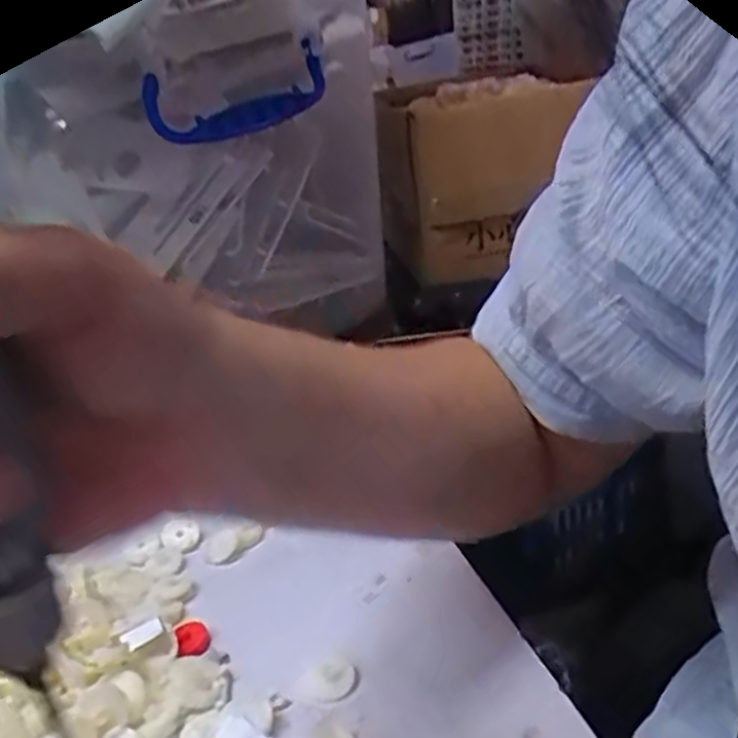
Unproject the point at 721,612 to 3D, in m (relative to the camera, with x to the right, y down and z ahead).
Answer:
(0.191, 0.132, 0.419)

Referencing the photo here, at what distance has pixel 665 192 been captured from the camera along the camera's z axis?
0.881 feet

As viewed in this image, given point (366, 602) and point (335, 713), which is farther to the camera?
point (366, 602)

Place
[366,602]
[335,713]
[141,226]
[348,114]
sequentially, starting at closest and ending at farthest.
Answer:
[335,713] < [366,602] < [141,226] < [348,114]

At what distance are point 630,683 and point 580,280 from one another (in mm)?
805

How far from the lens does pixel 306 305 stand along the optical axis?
0.72 meters

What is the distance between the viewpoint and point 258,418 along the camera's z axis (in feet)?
0.71

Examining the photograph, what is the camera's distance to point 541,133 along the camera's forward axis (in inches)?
33.75

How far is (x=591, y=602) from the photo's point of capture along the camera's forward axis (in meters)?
1.08

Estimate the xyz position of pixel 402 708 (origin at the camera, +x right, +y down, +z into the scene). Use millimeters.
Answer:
(15, 150, 342)

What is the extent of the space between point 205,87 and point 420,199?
0.839 ft

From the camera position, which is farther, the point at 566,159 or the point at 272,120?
the point at 272,120

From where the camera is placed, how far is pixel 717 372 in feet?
0.86

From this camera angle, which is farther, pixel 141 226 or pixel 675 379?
pixel 141 226

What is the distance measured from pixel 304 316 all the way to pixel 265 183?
0.441ft

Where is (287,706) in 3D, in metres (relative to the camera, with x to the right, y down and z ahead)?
(-0.037, 0.152, 0.349)

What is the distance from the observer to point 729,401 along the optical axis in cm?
26.3

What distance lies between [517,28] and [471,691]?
1.82 m

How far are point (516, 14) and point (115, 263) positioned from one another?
193.3cm

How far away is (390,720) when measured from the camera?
336mm

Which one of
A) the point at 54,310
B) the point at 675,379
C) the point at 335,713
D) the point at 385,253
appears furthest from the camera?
the point at 385,253

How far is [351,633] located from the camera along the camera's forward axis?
0.39m

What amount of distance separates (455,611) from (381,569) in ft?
0.17
